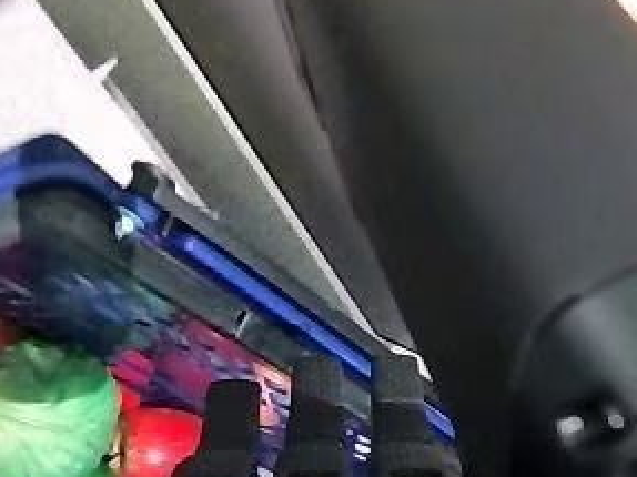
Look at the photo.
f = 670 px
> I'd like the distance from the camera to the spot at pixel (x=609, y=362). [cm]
About 5.2 centimeters.
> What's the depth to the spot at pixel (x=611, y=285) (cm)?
About 5.3 centimeters.
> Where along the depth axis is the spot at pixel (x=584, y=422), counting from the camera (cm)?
About 5.3 centimeters.
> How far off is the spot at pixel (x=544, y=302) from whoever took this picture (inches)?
About 2.2 inches.
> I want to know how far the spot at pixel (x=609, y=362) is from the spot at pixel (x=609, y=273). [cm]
About 0.7 centimeters.
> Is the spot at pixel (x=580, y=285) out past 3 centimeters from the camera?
Yes.
